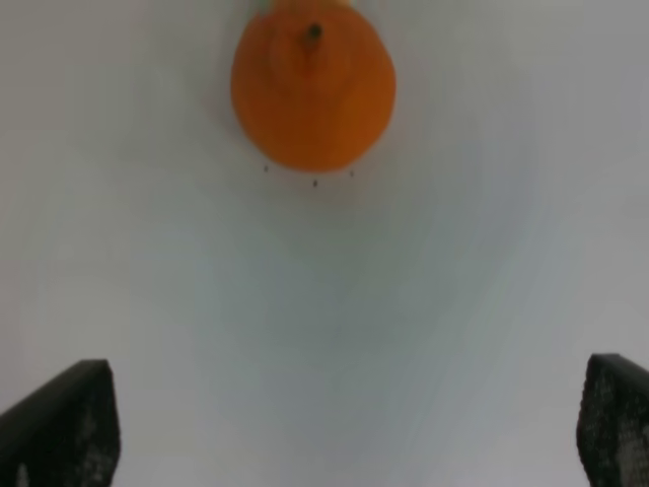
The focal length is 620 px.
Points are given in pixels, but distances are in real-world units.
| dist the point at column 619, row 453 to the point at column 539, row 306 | 9.1 in |
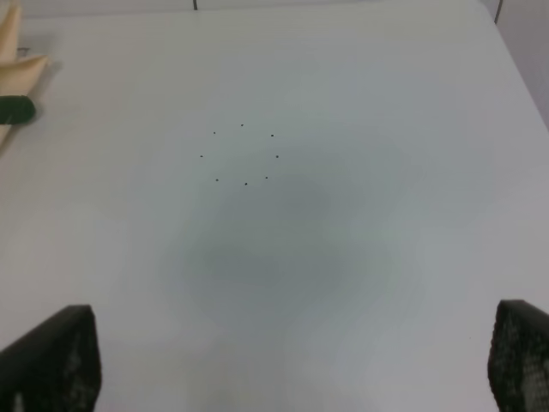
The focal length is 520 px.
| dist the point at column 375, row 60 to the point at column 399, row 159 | 6.9 in |
